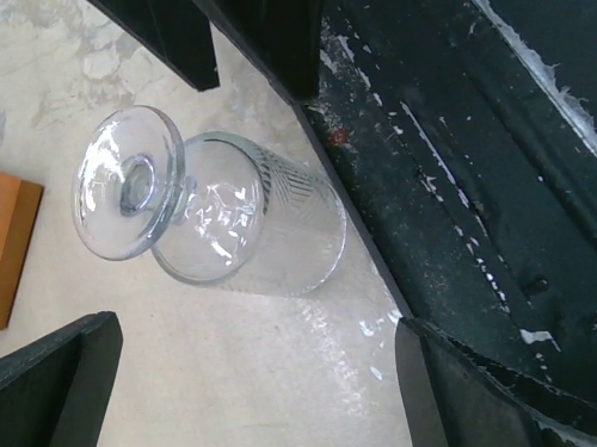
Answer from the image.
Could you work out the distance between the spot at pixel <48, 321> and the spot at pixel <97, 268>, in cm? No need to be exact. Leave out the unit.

6

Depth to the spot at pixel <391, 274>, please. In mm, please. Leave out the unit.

241

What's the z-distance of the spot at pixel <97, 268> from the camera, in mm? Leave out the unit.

345

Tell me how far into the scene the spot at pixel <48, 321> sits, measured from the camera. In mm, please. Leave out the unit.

363

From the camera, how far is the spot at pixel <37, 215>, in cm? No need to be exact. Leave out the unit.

40

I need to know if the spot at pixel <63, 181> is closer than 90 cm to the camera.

yes

